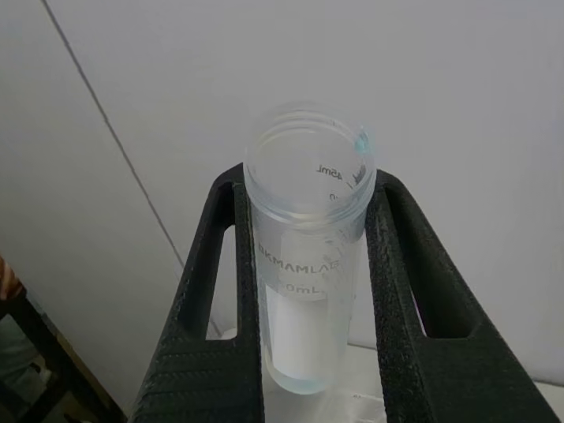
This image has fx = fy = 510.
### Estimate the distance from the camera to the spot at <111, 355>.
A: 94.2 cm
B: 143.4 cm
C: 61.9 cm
A

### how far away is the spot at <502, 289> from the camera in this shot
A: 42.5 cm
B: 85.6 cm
A

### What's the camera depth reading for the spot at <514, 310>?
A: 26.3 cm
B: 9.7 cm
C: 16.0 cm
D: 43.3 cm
D

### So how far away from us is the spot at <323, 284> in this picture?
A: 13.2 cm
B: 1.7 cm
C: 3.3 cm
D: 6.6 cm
A

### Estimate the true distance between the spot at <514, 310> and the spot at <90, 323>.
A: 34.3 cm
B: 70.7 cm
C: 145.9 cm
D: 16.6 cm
B

